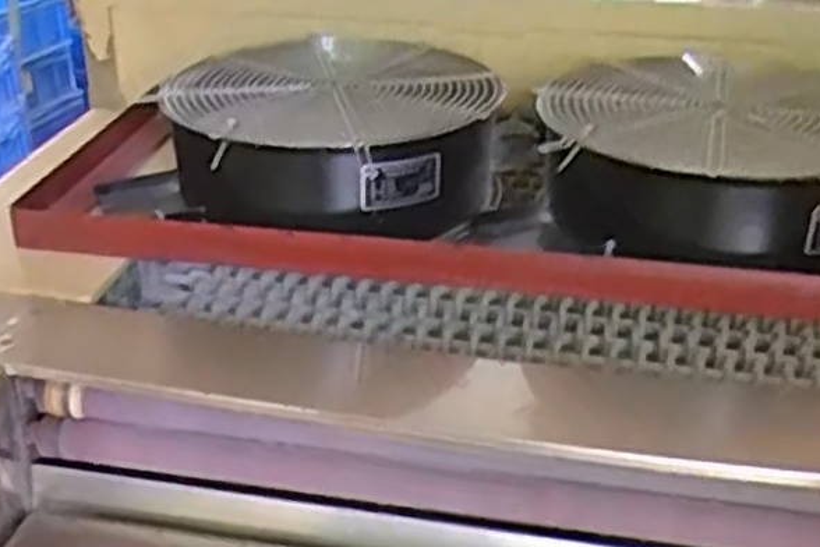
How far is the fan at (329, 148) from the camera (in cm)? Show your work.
Edge pixels: (157, 102), (493, 128)
Actual size ~ 32.7 cm
Size in the image = sqrt((493 - 157)**2 + (128 - 102)**2) = 337 px
Focal length ~ 1030 px
Depth = focal length * actual size / size in the image = 1030 * 32.7 / 337 = 99.9 cm
